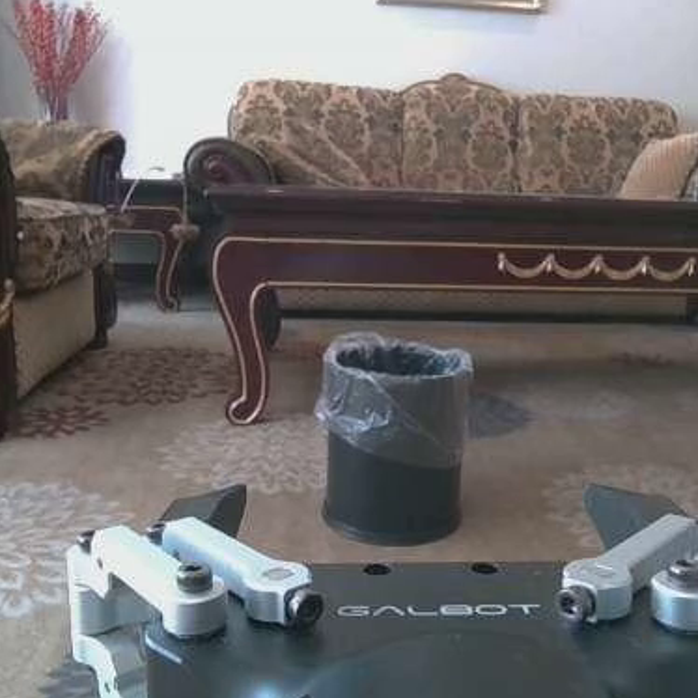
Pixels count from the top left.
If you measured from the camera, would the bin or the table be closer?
The bin.
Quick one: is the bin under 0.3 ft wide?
No.
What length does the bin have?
1.1 ft.
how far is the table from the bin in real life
2.5 ft.
